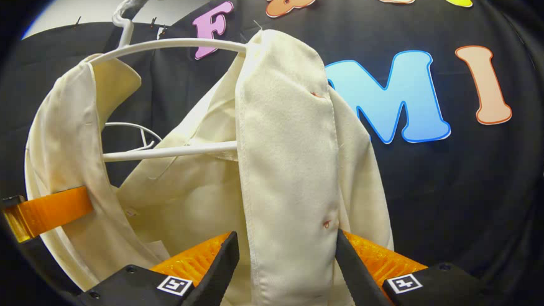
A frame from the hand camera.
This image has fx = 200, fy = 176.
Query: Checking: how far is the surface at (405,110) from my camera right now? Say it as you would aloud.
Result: Forty-three centimetres
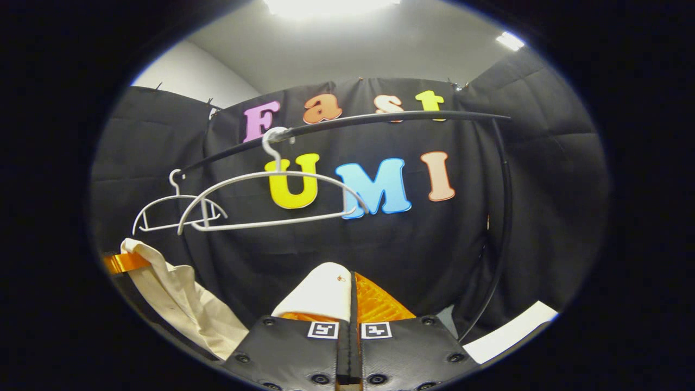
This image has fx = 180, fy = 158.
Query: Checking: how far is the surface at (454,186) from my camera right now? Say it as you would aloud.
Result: Eighty-two centimetres
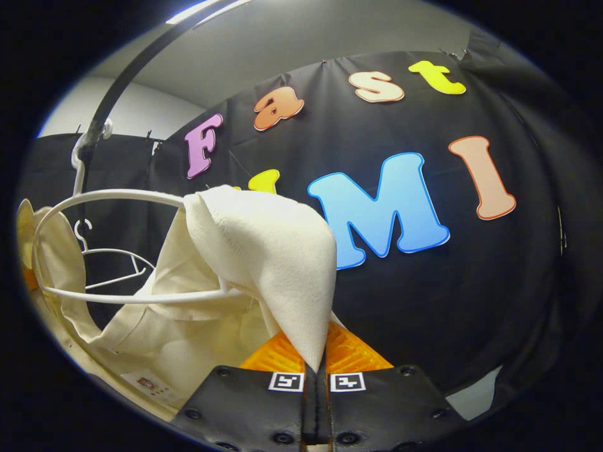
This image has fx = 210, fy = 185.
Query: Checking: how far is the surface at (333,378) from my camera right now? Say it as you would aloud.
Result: Six centimetres
